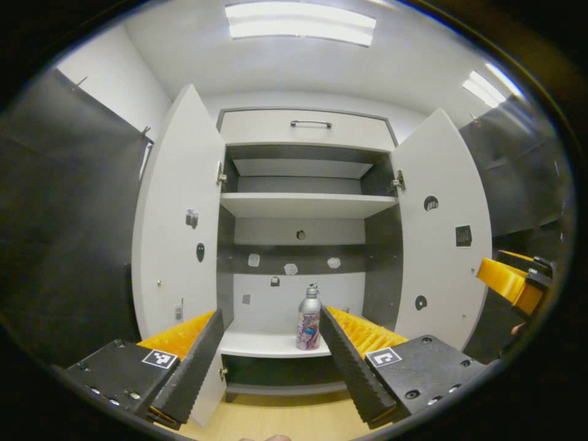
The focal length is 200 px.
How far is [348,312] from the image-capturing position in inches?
24.63

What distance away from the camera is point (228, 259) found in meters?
0.567

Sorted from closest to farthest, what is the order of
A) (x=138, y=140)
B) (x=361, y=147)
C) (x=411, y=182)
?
(x=411, y=182) → (x=361, y=147) → (x=138, y=140)

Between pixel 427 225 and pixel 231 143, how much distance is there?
20.23 inches

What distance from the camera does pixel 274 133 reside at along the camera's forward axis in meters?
0.469

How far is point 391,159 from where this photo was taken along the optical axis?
488 millimetres

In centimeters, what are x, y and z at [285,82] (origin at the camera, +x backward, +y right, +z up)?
(-168.2, -4.7, 175.0)

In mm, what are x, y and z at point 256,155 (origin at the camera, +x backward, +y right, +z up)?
(-524, -104, 210)

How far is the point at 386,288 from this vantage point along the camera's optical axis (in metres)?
0.497

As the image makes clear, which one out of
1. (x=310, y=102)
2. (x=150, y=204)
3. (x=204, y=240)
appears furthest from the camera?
(x=310, y=102)

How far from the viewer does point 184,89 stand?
201 millimetres

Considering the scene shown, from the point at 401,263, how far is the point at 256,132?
0.540 meters

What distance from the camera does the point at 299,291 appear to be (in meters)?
0.633

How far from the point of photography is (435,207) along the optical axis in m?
0.327

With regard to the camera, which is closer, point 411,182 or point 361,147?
point 411,182

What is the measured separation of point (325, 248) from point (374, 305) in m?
0.284

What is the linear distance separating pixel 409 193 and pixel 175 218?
487mm

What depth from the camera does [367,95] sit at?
1.796 meters

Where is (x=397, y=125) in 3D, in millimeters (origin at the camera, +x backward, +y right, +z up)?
(-1879, 1297, 1306)

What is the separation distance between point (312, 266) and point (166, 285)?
1.707ft

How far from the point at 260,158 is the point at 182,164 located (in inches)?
13.08

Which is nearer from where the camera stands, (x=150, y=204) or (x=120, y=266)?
(x=150, y=204)

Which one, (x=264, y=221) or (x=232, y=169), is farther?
(x=264, y=221)
